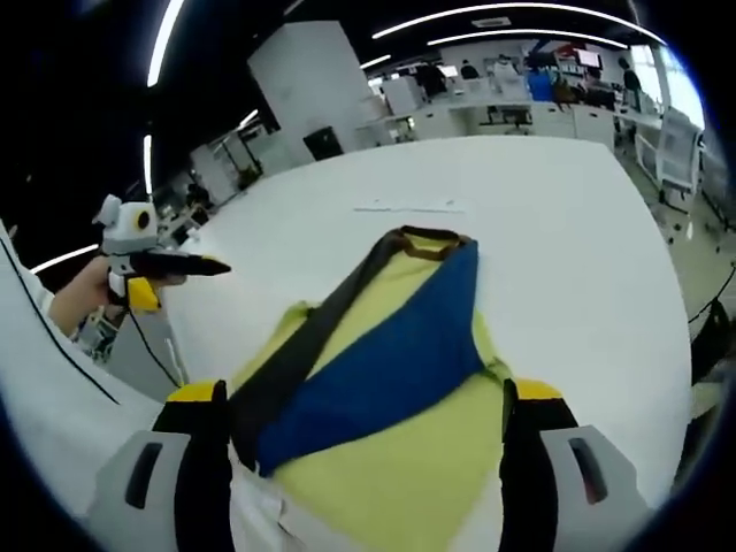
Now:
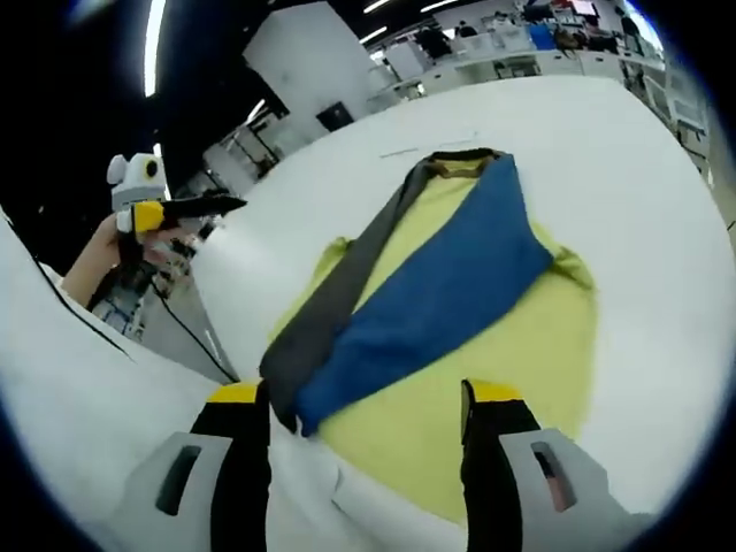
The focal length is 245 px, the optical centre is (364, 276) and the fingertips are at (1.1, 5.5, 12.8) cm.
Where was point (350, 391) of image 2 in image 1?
[300, 445]
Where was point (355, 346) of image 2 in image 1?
[306, 410]
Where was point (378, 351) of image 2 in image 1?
[325, 418]
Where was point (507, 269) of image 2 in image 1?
[442, 367]
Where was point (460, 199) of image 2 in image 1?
[415, 288]
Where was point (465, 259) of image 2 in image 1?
[408, 350]
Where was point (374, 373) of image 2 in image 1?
[320, 435]
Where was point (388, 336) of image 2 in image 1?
[334, 406]
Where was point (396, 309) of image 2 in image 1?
[343, 384]
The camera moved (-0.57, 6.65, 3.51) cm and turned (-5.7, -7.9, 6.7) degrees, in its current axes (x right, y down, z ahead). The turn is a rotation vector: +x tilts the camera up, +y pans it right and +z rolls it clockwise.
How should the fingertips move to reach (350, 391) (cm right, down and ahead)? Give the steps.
In image 1: (300, 445)
Lens distortion: too large to triangulate
Estimated depth ≈ 20.7 cm
Right of the camera ≈ -1.3 cm
Down from the camera ≈ 10.6 cm
Offset = (right, down, depth) - fingertips = (-1.3, 10.6, 20.7) - (1.1, 5.5, 12.8) = (-2.4, 5.1, 7.9) cm
Is that point where the fingertips would close? no
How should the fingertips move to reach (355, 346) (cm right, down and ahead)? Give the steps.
In image 1: (306, 410)
Lens distortion: too large to triangulate
Estimated depth ≈ 21.8 cm
Right of the camera ≈ -0.9 cm
Down from the camera ≈ 6.4 cm
Offset = (right, down, depth) - fingertips = (-0.9, 6.4, 21.8) - (1.1, 5.5, 12.8) = (-2.0, 0.9, 9.0) cm
Is that point where the fingertips would close? no
